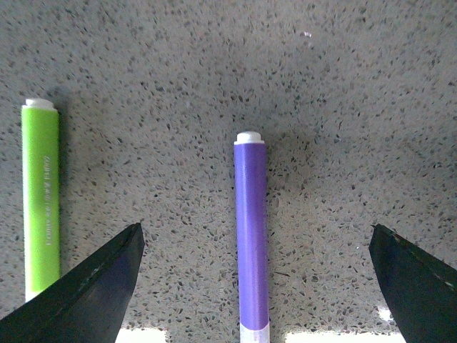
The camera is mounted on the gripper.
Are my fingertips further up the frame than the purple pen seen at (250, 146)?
No.
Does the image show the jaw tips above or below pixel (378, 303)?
Above.
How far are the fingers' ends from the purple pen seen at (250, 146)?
Approx. 49 mm.
